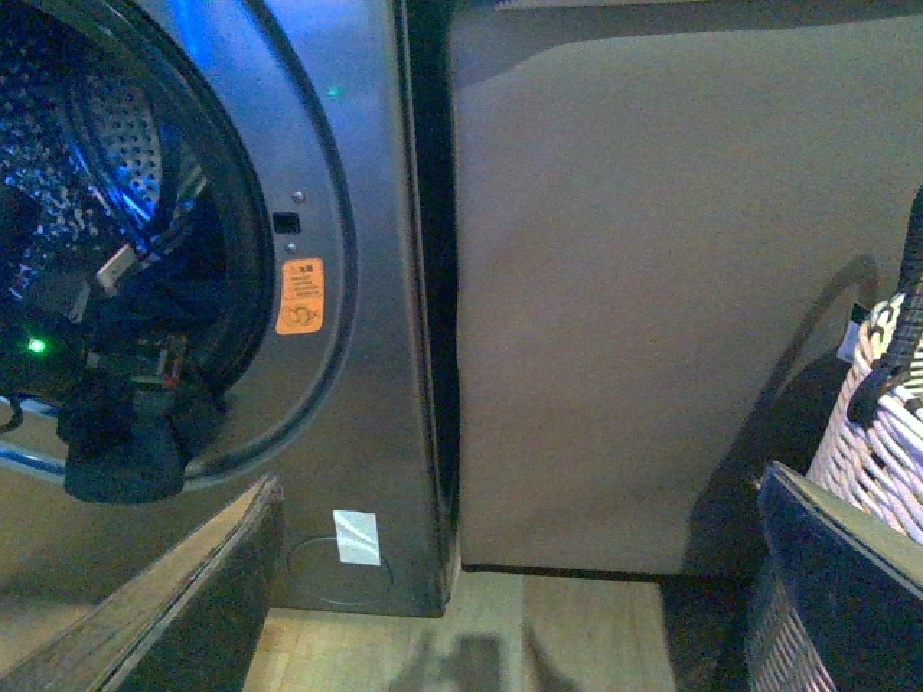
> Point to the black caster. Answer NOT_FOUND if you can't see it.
NOT_FOUND
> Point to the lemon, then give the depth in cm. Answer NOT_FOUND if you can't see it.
NOT_FOUND
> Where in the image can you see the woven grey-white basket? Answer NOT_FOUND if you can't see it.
(x=880, y=434)
